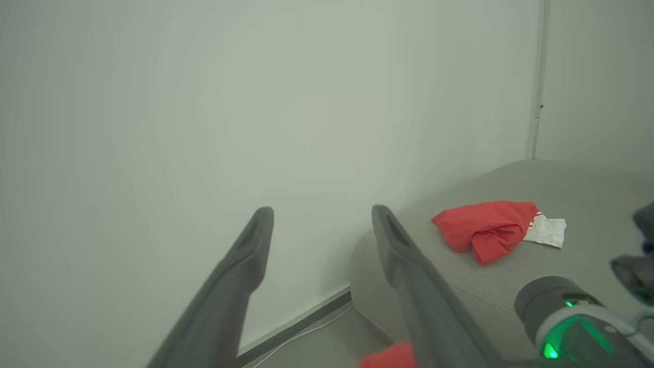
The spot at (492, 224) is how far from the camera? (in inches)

19.3 in

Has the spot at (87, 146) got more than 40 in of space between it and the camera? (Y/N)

N

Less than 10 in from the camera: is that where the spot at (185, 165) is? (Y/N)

N

